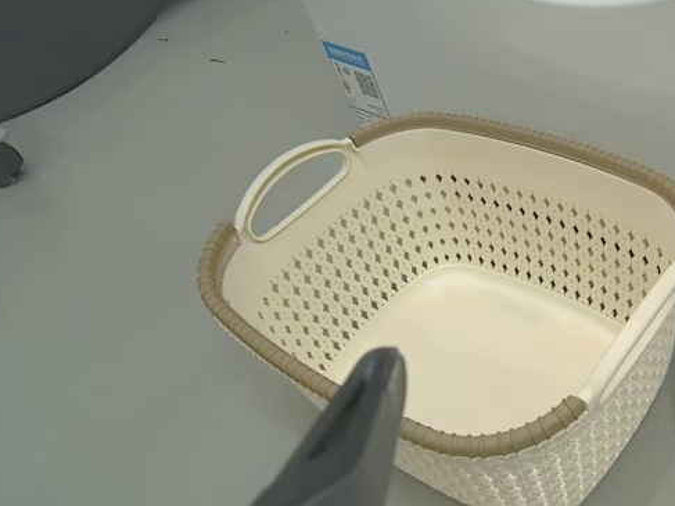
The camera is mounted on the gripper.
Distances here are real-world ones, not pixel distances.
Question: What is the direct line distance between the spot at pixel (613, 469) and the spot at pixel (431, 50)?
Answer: 34.6 centimeters

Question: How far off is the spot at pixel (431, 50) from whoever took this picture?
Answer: 55.3 centimeters

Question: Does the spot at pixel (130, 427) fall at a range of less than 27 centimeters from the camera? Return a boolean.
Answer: false

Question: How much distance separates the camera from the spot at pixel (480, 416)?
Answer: 46.1 centimeters

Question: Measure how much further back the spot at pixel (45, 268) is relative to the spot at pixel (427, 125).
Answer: 30.1 centimeters

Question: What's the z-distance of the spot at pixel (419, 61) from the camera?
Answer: 57.3 centimeters

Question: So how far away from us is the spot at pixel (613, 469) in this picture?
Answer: 39.7 centimeters

